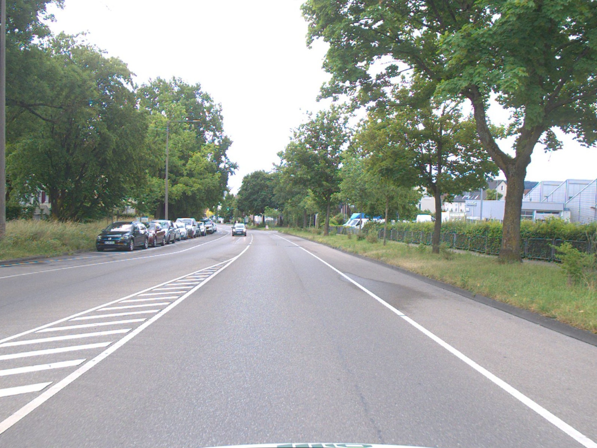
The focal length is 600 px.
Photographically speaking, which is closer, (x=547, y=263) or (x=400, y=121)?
(x=547, y=263)

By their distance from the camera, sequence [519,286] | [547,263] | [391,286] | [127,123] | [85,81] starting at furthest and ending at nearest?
[127,123] > [85,81] > [547,263] > [391,286] > [519,286]

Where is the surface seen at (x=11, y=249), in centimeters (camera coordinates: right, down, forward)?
(-1095, 94, 2287)

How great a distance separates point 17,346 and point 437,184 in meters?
20.3

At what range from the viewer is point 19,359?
6.83 metres

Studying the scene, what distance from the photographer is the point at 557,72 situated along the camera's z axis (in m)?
14.9

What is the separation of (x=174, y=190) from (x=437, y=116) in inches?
2015

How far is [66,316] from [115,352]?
3.34m

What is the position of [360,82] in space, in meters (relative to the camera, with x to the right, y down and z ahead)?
(1.98, -4.30, 19.20)

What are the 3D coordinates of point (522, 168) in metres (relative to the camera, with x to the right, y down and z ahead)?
(6.59, -1.57, 17.79)

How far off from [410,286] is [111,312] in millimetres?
7752

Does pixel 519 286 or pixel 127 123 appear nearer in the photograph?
pixel 519 286

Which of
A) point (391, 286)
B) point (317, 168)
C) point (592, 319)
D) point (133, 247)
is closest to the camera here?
point (592, 319)

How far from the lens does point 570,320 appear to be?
9.01 metres

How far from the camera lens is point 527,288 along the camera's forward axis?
12505 millimetres

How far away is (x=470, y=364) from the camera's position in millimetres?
6913

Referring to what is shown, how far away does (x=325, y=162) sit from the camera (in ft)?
177

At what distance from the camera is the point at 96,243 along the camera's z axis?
31851mm

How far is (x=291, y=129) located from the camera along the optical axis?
58.9 m

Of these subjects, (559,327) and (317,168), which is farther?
(317,168)

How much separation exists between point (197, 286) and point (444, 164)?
14.3 meters

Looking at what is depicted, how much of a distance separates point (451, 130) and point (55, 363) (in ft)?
70.0

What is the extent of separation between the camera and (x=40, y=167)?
38067mm
